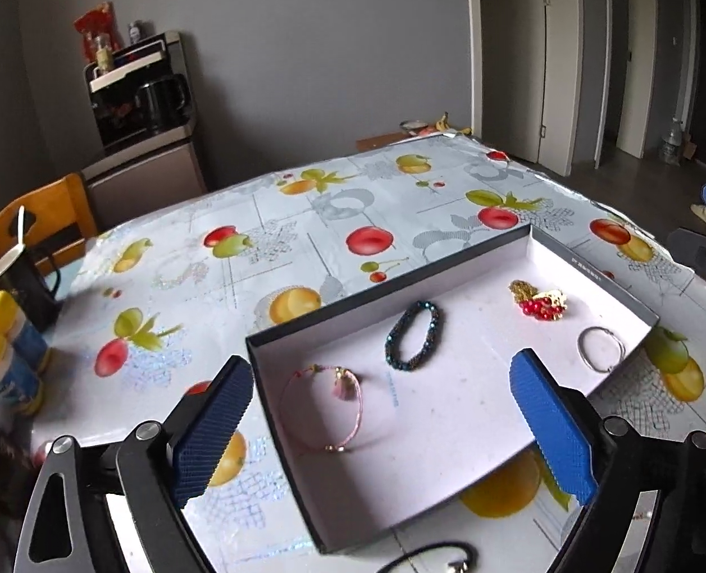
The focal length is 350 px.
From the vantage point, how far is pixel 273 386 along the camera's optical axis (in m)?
0.26

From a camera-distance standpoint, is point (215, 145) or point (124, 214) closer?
point (124, 214)

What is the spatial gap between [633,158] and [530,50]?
146.2 centimetres

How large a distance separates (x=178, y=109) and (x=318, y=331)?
113.6 centimetres

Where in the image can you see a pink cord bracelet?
(321,412)

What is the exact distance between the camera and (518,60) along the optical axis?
1.74 m

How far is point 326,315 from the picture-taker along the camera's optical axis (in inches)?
10.76

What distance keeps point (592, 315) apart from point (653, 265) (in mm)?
143

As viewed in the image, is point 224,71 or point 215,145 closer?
point 224,71

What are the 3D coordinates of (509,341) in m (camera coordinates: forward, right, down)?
(0.261, 0.127, 0.047)

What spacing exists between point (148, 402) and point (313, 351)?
165mm

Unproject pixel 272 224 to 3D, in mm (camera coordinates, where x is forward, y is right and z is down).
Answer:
(461, -111, -83)

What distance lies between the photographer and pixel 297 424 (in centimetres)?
23.5

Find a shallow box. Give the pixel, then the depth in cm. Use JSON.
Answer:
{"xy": [533, 236], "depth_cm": 31.5}

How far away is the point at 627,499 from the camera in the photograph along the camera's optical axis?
0.04 m

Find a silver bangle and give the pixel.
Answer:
[600,349]

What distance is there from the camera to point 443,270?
0.979 feet

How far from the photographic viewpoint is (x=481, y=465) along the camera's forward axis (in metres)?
0.19

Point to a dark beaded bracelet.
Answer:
[412, 336]

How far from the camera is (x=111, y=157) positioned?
2.668 ft

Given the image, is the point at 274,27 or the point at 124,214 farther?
the point at 274,27
